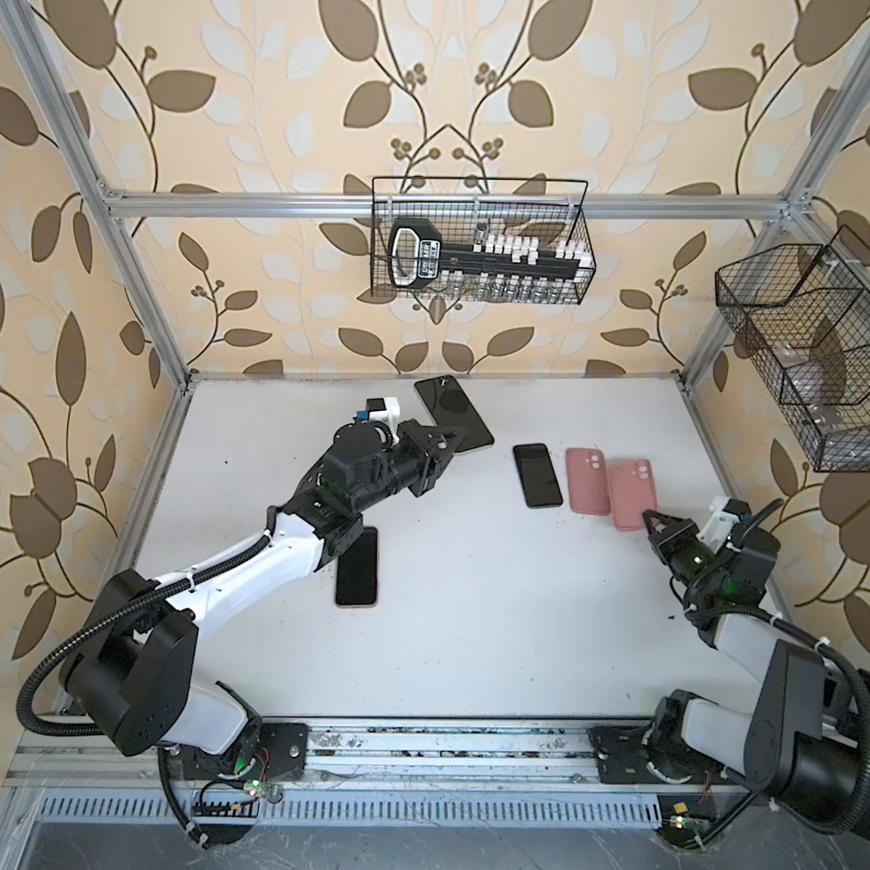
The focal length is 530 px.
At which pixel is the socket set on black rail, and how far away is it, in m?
(418, 254), 0.845 m
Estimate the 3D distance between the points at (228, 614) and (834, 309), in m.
0.937
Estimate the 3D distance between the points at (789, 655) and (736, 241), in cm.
82.3
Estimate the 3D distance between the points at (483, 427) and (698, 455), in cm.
58.8
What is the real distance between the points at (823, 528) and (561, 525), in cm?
41.3
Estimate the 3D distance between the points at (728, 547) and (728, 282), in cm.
44.8
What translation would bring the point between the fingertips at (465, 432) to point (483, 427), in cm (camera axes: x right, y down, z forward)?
2.9, -0.7, 1.4
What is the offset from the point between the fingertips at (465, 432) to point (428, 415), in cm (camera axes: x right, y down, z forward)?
-5.1, -2.5, 1.6
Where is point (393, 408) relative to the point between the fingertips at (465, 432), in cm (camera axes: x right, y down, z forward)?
-10.2, -3.4, 0.6
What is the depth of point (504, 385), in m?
1.196
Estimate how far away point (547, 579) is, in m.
0.922
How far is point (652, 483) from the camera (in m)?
0.926
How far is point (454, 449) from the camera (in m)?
0.723
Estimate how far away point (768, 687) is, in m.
0.473
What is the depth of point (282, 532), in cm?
57.0
